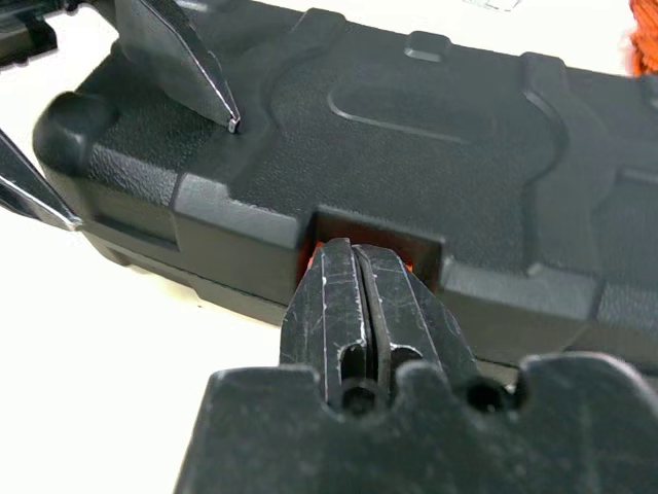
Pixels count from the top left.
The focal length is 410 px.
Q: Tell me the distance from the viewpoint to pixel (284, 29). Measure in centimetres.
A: around 18.5cm
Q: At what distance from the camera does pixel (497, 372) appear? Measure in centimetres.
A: around 13.2cm
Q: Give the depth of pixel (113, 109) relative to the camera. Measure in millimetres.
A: around 137mm
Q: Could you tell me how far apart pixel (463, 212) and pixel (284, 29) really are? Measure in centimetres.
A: around 12.4cm
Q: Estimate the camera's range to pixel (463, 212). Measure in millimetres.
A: around 123mm
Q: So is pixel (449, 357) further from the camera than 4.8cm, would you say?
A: yes
